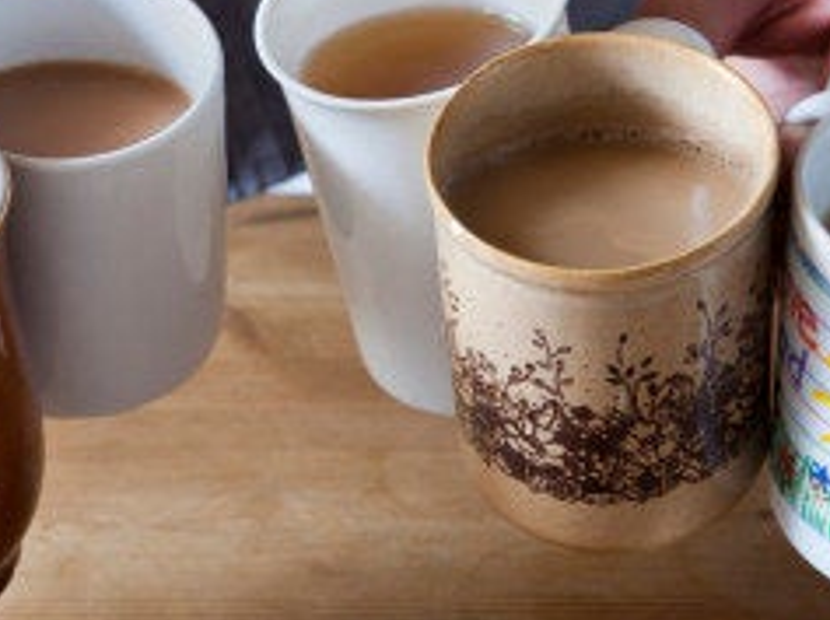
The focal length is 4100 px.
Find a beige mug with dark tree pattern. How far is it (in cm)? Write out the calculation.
Pixel: (611, 285)
Opposite edges: (604, 33), (618, 544)
Apparent size = sqrt((618 - 604)^2 + (544 - 33)^2) = 511 px
True size ≈ 11.6 cm
Distance from the camera = focal length * true size / apparent size = 4100 * 11.6 / 511 = 93.1 cm
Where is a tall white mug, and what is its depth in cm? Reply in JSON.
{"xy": [106, 204], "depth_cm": 94.6}
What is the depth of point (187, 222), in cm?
96.7
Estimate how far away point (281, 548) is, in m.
1.008
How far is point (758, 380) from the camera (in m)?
0.937
